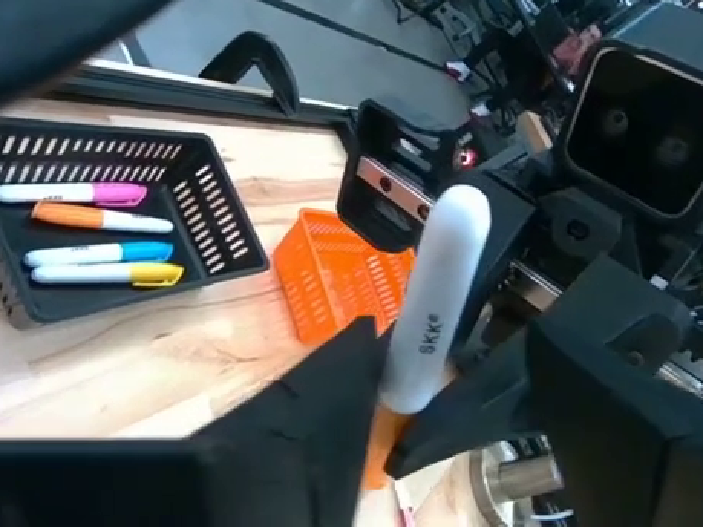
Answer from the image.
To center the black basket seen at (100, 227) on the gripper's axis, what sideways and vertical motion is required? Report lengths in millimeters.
Left by 210 mm and down by 35 mm.

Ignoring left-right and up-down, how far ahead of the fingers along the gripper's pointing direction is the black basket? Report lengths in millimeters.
206 mm.

